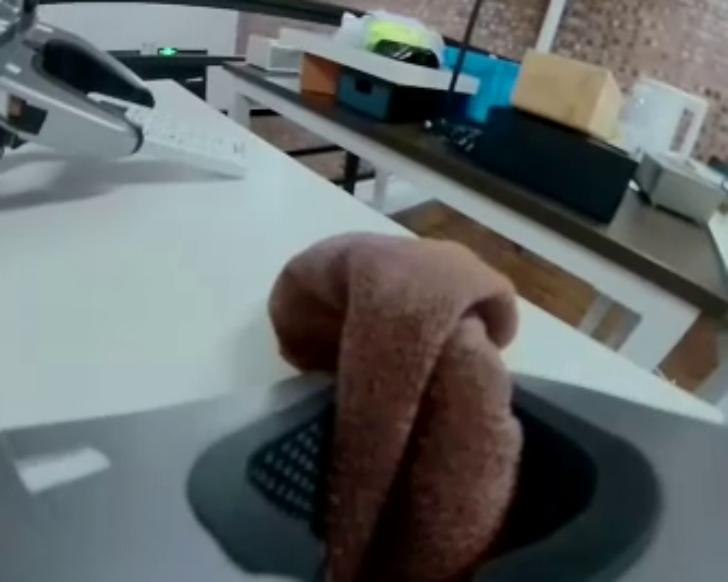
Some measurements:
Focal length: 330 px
* **front-most of point (x=241, y=3), point (x=621, y=373):** Point (x=621, y=373)
* **additional distance point (x=438, y=25) beyond point (x=514, y=233):** 184.5 centimetres
* **closest to lens, point (x=584, y=42) or point (x=527, y=147):** Point (x=527, y=147)
* **depth reading for point (x=147, y=243):** 17.7 centimetres
* **point (x=527, y=147)–point (x=147, y=243) distance:** 38.7 centimetres
